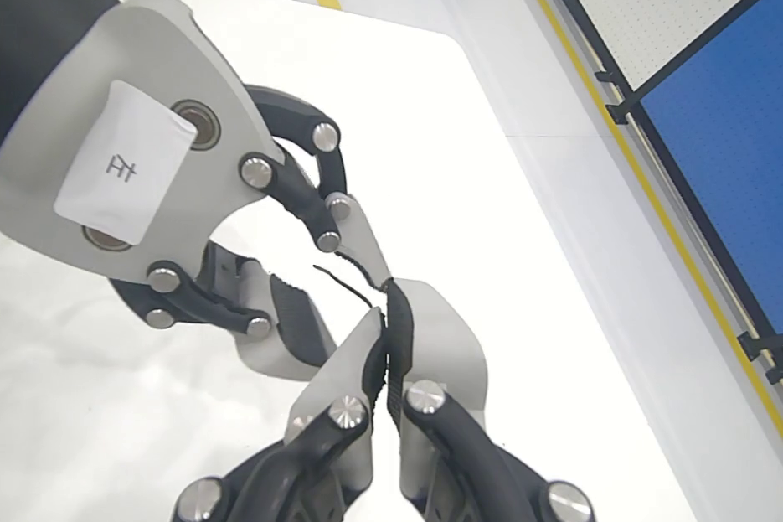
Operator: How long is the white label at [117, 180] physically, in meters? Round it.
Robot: About 0.04 m
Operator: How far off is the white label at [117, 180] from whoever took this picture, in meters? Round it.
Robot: About 0.10 m
